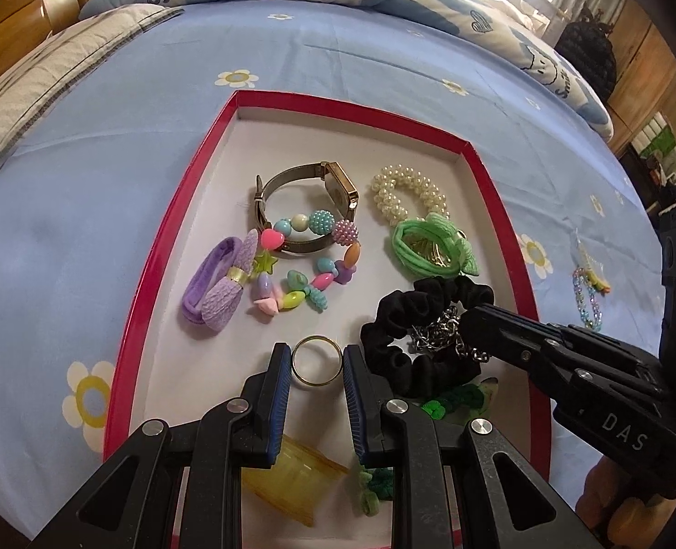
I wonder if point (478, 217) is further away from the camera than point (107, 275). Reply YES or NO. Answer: YES
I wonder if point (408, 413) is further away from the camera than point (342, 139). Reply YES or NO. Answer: NO
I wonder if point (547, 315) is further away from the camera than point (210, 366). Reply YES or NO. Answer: YES
